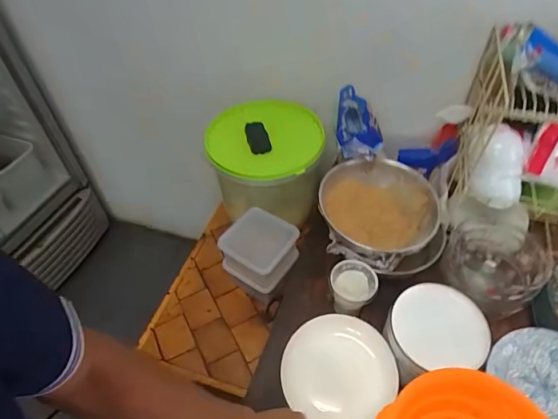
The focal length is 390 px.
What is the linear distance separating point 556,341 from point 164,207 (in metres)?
1.460

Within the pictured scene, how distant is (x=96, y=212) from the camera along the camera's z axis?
1.735m

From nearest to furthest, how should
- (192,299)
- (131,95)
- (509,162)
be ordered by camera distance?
(509,162) < (192,299) < (131,95)

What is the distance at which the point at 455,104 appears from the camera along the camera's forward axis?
87.6cm

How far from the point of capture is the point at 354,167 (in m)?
0.898

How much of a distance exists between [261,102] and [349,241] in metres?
0.477

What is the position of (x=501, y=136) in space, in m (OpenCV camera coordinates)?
(0.431, -0.141, 0.747)

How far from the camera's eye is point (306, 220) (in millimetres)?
1077

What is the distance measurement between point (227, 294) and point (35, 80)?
0.924 m

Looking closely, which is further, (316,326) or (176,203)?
(176,203)

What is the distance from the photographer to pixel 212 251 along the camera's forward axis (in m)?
1.068

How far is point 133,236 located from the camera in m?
1.801

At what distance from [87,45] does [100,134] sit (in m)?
0.464

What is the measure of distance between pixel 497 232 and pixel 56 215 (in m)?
1.639

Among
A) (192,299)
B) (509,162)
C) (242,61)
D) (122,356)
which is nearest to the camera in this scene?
(122,356)

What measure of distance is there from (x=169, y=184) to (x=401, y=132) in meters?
0.993

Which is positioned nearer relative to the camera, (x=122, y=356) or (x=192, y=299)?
(x=122, y=356)

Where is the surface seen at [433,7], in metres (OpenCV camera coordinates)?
(0.231, -0.302, 0.577)

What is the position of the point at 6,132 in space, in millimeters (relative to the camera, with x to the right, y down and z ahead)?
(-972, -276, 1413)

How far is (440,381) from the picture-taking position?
0.567 m

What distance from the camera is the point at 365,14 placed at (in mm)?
542

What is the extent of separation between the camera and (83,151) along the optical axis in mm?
1508

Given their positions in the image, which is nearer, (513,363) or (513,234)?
(513,363)
